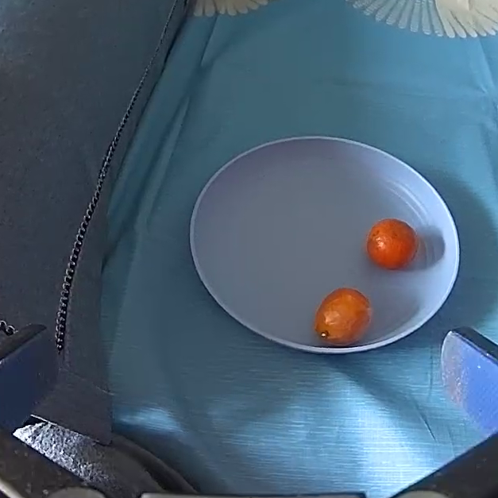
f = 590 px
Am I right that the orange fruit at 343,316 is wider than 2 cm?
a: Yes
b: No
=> a
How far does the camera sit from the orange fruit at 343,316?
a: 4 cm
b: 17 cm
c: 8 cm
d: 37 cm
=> d
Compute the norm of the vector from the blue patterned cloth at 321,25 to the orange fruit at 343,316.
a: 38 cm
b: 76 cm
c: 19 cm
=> a
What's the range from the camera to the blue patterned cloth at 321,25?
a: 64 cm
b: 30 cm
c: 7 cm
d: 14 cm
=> a
